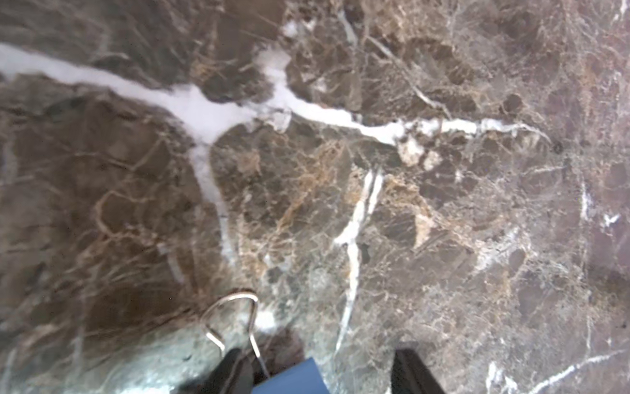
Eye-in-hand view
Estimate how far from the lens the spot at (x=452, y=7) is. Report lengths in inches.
5.3 in

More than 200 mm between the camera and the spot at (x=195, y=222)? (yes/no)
No

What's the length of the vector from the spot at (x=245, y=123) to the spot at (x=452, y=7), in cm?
10.1 cm

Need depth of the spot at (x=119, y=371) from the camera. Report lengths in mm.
100 mm

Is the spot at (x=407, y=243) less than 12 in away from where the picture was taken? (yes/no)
Yes

